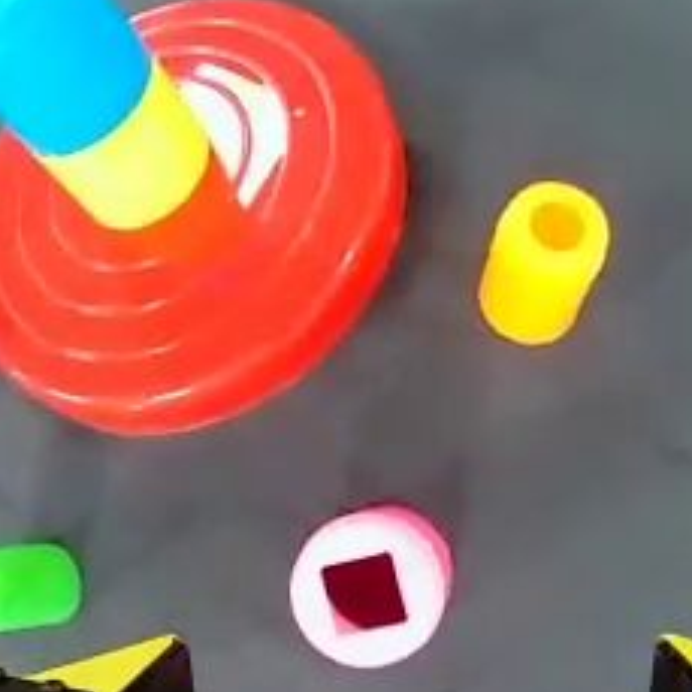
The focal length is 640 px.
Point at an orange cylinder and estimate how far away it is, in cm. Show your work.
Position in the image: (551, 234)
Edge pixels: (493, 239), (590, 287)
Apparent span = √((590 − 493)² + (287 − 239)²) = 108 px
Real span ≈ 2.7 cm
Depth = focal length × real span / apparent span = 640 × 2.7 / 108 = 16.0 cm
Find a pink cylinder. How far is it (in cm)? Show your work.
Position in the image: (376, 566)
Edge pixels: (291, 586), (448, 586)
Apparent span = 448 − 291 = 157 px
Real span ≈ 3.5 cm
Depth = focal length × real span / apparent span = 640 × 3.5 / 157 = 14.3 cm
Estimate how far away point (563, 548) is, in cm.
18.6
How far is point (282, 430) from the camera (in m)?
0.19
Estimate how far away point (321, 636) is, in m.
0.14
